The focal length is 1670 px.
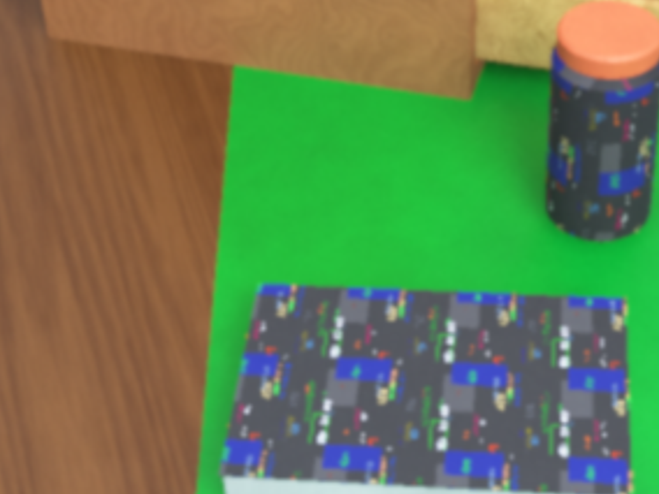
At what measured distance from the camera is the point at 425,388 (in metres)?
0.865

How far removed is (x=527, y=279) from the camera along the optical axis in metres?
0.962

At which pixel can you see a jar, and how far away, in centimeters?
(604, 119), 91.3 centimeters

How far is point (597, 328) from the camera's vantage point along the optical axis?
0.891 metres

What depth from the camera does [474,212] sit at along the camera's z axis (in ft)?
3.306

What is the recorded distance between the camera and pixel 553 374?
2.848ft

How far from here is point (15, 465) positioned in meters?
0.879

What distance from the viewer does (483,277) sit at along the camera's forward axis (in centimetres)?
96.5

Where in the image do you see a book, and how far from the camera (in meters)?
[432, 409], 0.855 meters
